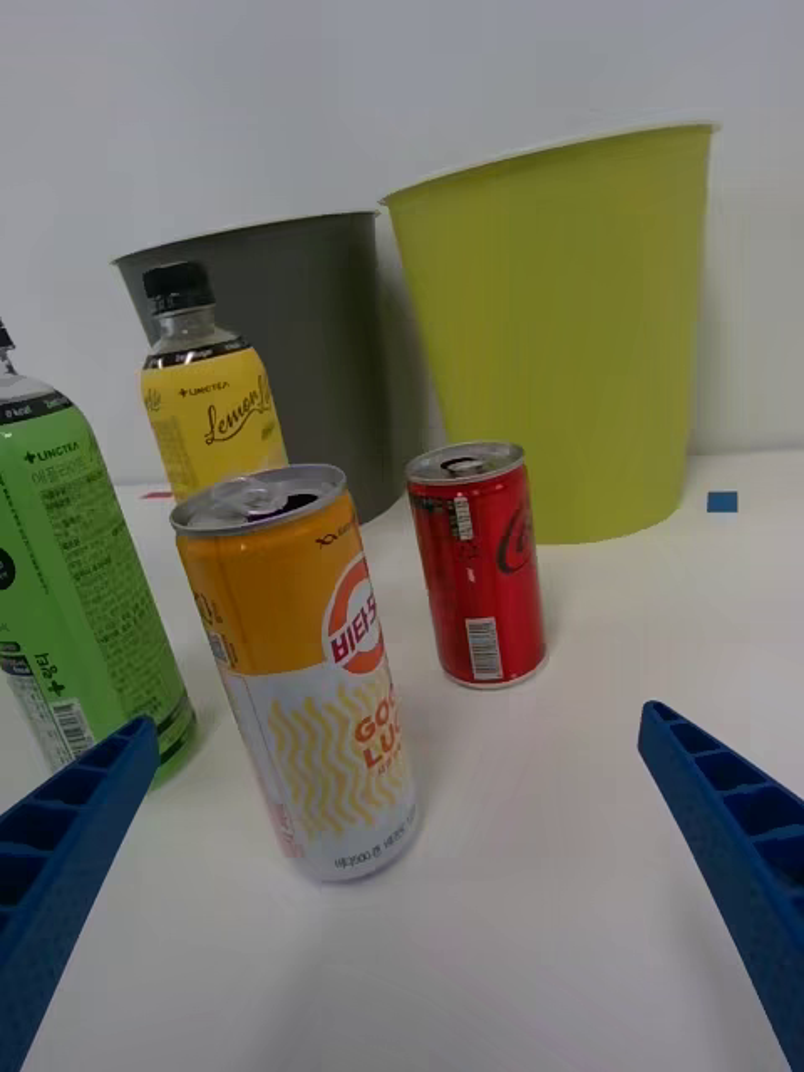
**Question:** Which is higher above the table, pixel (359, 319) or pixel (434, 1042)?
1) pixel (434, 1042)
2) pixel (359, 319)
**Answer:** 2

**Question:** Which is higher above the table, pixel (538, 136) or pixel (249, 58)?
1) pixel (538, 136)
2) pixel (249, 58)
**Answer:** 2

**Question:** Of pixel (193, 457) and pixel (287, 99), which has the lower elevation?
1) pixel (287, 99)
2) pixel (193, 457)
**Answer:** 2

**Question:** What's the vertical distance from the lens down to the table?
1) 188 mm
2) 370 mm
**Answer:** 1

